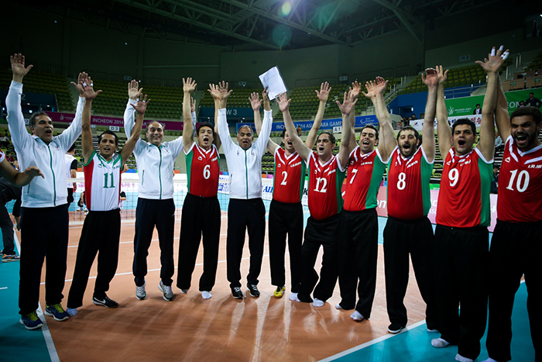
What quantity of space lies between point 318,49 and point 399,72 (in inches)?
303

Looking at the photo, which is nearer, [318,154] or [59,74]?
[318,154]

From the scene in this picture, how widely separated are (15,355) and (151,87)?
32.1m

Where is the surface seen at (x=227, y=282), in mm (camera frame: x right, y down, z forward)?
(-741, 1717, 5777)

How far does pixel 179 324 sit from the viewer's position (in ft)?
13.4

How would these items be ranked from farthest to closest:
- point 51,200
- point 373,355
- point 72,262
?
point 72,262
point 51,200
point 373,355

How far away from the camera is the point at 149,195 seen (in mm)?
4914

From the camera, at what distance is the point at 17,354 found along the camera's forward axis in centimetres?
334

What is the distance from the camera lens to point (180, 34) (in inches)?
1200

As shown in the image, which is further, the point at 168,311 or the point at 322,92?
the point at 322,92

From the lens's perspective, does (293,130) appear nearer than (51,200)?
No

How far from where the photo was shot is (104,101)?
29.7m

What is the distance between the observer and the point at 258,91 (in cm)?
3334

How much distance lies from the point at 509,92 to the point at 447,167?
16.9 m

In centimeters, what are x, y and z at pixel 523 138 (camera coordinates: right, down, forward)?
(239, -40, 323)

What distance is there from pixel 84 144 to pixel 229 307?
2885 mm

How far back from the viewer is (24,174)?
3273mm

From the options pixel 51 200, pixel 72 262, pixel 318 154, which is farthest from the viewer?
pixel 72 262

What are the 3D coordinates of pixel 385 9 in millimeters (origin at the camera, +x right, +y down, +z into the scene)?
(8628, -12927, 25781)

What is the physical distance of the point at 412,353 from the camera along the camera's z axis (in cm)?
353

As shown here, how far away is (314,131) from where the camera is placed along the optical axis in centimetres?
519

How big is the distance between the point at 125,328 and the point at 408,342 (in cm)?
321

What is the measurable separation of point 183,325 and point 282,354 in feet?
4.28
